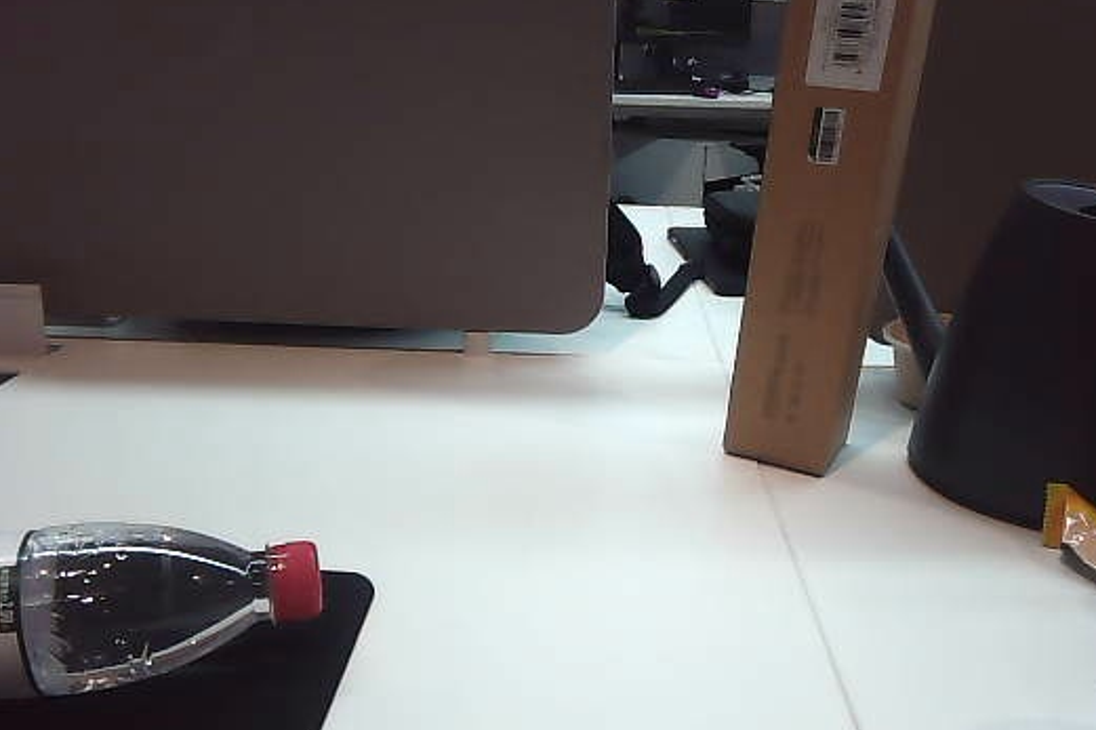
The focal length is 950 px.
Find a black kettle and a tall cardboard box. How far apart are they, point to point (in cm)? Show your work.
Black kettle: pixel (1052, 352), depth: about 51.6 cm
Tall cardboard box: pixel (825, 205), depth: about 53.3 cm
Difference across the image: about 14.5 cm
Depth difference = 53.3 - 51.6 = 1.7 cm
Distance = sqrt(difference across the image^2 + depth difference^2) = sqrt(14.5^2 + 1.7^2) = 14.6 cm
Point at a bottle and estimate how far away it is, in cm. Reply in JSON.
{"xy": [139, 604], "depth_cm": 35.6}
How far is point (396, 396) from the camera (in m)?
0.687
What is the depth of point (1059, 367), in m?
0.516
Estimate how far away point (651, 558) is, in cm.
49.2
